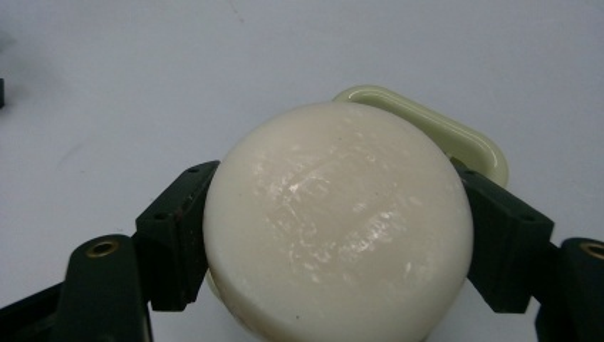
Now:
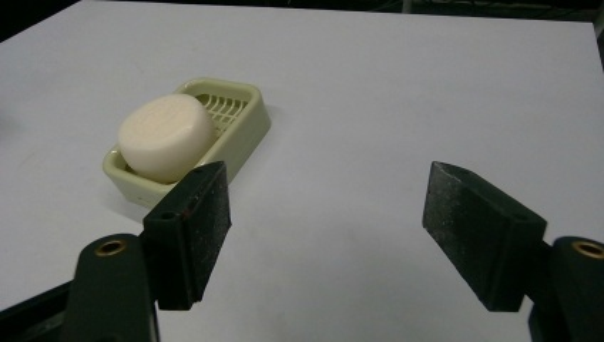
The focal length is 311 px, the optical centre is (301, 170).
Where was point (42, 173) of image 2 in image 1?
[91, 189]
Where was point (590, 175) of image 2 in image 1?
out of view
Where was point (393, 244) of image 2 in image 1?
out of view
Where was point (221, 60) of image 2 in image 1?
[372, 29]
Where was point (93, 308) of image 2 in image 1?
on the gripper
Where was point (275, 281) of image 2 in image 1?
out of view
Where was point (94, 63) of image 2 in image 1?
out of view
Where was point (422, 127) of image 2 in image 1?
out of view
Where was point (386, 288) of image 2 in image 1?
out of view
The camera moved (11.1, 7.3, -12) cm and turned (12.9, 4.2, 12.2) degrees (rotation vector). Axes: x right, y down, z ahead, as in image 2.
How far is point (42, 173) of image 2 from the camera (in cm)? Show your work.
Same point in image 1: (91, 189)
Lens distortion: small
Without the rotation = (91, 189) rotated by (-12.9, -4.2, -12.2) degrees = (60, 317)
Disparity in y = 317 − 173 = 144 px
Pixels from centre = 317 − 170 = 147 px
Depth = (focal length × move down − pixels from centre × move ahead) / disparity = (311 × 7.3 − 147 × (-12)) / 144 = (2270.3 − (-1764)) / 144 = 4034.3 / 144 = 28.0 cm
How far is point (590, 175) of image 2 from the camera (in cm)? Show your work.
Same point in image 1: out of view, so can't triangulate
Estimated depth ≈ 20.1 cm
